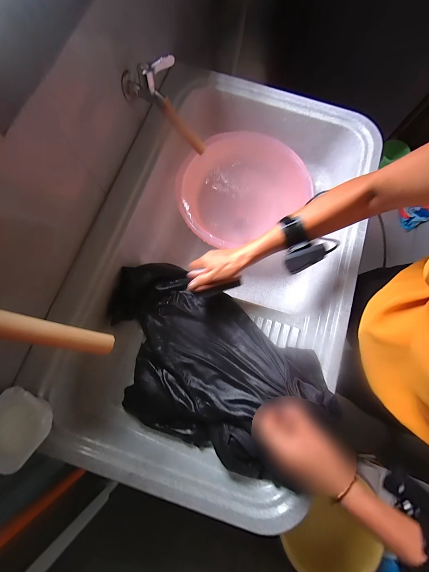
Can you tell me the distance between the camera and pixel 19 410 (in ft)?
1.135

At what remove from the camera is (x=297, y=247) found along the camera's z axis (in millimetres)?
372

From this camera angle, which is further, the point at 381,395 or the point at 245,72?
the point at 245,72

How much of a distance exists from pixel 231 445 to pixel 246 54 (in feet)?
5.477

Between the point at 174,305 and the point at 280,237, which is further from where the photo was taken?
the point at 174,305

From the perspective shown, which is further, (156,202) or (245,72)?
(245,72)

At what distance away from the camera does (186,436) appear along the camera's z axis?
1.417ft

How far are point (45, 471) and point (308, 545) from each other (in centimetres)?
77.6

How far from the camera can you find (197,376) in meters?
0.439

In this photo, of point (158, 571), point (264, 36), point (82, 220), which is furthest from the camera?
point (264, 36)

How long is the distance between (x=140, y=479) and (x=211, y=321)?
0.298 metres

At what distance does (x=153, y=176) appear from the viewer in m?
0.553

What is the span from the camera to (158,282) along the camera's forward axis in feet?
1.719

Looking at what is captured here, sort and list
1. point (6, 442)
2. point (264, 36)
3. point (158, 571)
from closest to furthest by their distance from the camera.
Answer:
point (6, 442) < point (158, 571) < point (264, 36)

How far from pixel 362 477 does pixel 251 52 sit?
1888mm

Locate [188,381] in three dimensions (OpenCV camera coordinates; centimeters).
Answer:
(-5.1, 18.9, 43.8)

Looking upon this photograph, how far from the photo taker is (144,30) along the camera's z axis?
3.080 feet

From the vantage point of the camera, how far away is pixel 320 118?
56.7 centimetres

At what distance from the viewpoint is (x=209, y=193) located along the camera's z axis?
24.76 inches

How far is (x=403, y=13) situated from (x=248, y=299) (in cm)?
156.1

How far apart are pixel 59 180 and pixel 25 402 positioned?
627 mm

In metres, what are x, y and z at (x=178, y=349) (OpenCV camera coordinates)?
(-0.075, 0.133, 0.462)

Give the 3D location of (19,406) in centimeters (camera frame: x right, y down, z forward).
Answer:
(-30.6, 18.8, 34.7)
